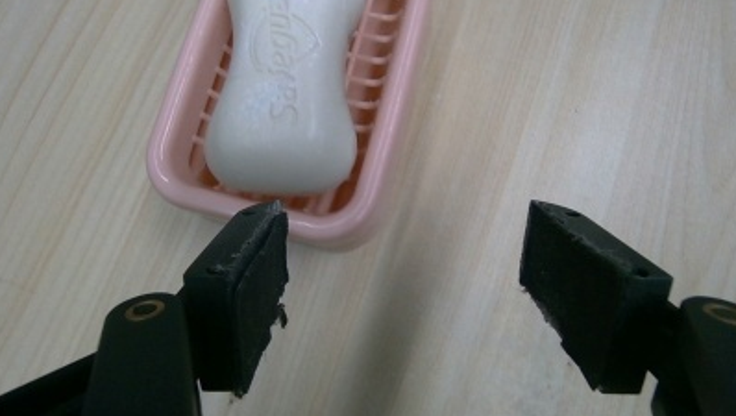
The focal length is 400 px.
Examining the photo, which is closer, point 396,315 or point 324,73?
point 324,73

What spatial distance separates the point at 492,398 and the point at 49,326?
0.181 meters

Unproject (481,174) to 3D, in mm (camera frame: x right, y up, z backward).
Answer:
(47, 14, -166)

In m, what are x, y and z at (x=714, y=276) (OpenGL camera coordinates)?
(0.134, -0.026, -0.153)

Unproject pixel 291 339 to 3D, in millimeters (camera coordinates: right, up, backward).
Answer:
(-30, -52, -159)

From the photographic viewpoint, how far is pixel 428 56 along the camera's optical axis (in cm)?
17.6

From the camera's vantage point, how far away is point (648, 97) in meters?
0.167

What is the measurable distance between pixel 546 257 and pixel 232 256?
0.068 meters

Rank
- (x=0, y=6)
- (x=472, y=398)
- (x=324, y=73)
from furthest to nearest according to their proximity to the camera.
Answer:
(x=0, y=6) > (x=472, y=398) > (x=324, y=73)

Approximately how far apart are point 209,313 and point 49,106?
0.179 m

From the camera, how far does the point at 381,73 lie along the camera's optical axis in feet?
0.522

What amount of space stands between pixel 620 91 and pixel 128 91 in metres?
0.217

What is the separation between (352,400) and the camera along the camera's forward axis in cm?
15.4

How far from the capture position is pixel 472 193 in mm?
165

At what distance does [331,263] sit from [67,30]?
17.1cm

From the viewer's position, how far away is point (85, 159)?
0.584 feet

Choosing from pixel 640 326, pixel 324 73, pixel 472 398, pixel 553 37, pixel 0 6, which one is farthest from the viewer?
pixel 0 6

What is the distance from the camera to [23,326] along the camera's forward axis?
0.547ft

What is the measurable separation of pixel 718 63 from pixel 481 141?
0.106 meters

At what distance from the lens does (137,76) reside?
18.4cm

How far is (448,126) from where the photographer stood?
0.170 meters

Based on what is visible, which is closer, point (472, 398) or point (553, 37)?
point (472, 398)
